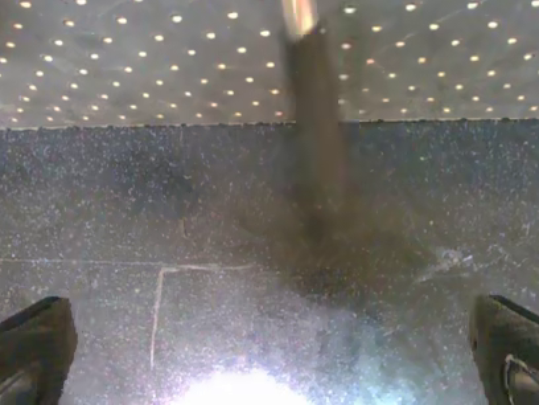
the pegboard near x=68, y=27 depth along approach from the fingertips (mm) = 138
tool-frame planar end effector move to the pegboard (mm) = left: 100, then up: 37
